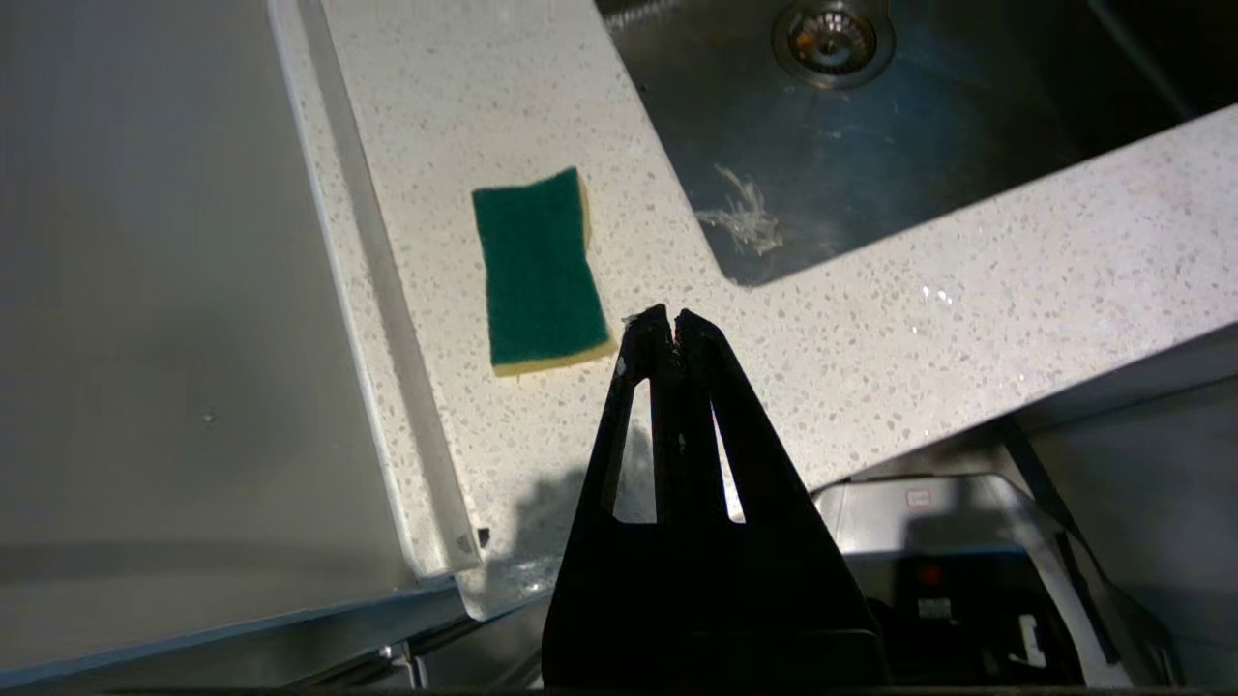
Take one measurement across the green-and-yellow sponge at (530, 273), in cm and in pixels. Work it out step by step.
Physical size ≈ 5.2 cm
Opposite edges: (485, 283), (587, 262)
Apparent size = √((587 − 485)² + (283 − 262)²) = 104 px
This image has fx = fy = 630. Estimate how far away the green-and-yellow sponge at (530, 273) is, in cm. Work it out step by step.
Depth = focal length × physical size ÷ apparent size = 630 × 5.2 ÷ 104 = 31.5 cm
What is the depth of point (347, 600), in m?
0.193
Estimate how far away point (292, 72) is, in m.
0.314
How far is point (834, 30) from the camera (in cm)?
62.8
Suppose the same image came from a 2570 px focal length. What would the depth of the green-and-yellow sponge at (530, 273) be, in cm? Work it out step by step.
Depth = focal length × physical size ÷ apparent size = 2570 × 5.2 ÷ 104 = 128.5 cm
